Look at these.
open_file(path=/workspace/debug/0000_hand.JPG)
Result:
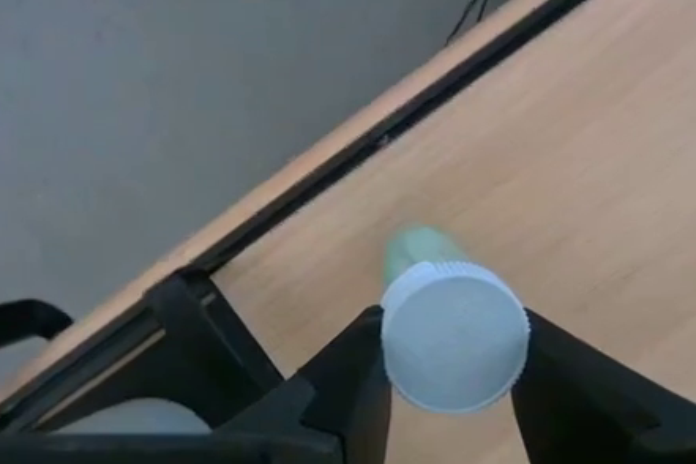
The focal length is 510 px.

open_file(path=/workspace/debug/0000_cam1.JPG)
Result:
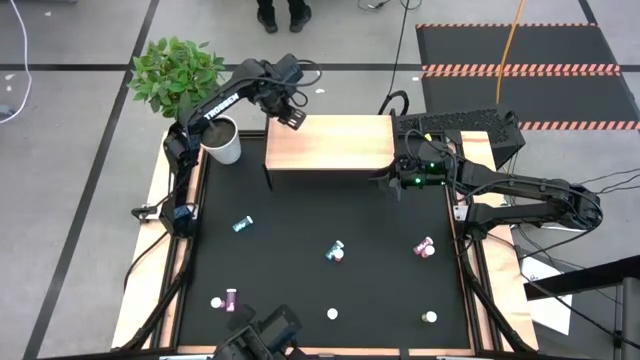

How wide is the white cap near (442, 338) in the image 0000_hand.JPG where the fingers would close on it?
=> roughly 2.5 centimetres
